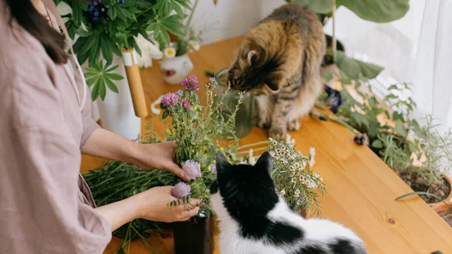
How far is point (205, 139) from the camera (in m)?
0.959
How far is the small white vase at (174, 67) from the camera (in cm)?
165.3
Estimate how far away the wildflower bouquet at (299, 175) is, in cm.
100.0
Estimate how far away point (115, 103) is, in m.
1.407
